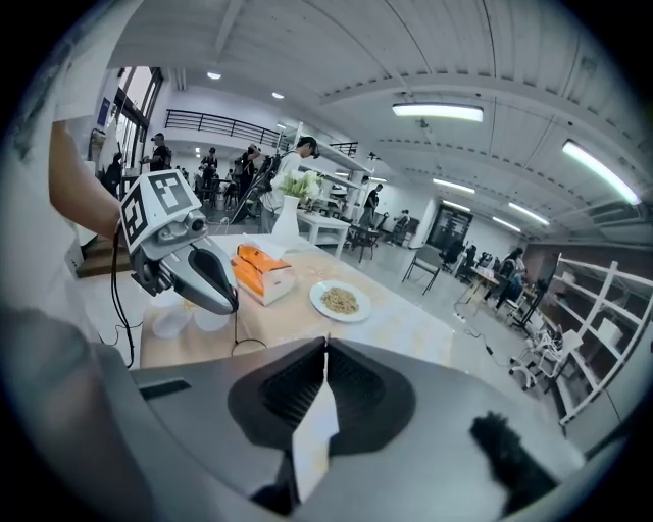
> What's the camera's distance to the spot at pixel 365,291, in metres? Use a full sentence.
The distance from the camera to the spot at pixel 365,291 is 0.45 m.
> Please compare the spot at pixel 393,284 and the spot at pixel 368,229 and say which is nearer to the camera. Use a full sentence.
Weighing the spot at pixel 393,284 against the spot at pixel 368,229 for camera distance, the nearer is the spot at pixel 393,284.
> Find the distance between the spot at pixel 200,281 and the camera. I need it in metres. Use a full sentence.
The camera depth at the spot at pixel 200,281 is 0.14 m.
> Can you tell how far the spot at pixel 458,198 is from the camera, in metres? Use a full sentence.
From the viewpoint of this photo, the spot at pixel 458,198 is 4.37 m away.
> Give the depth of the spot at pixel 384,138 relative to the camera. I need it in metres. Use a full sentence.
The spot at pixel 384,138 appears at a camera distance of 2.99 m.
